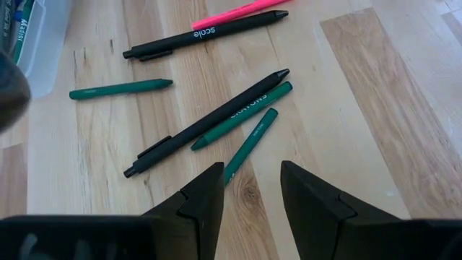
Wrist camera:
To get the tool pointing straight at the green crayon @ (273, 96), which way do I go and by how much?
Correction is 20 mm right and 21 mm up.
how far ahead of the gripper tips is the green crayon @ (273, 96) along its axis
77 mm forward.
How would you describe where the black pen @ (149, 50) is, relative to the fingers, on all three gripper axes?
Travel 81 mm left, 53 mm up and 114 mm forward.
How much approach distance remains between the fingertips and the green pen @ (154, 84)?
Roughly 96 mm ahead of the tips.
How far do the fingertips need to slide left or right to match up with the green pen @ (154, 84)?
Close to 74 mm left.
Is the green pen @ (154, 84) higher or lower than the gripper's aim point in the wrist camera, and by what distance?
Shift 27 mm up to line up.
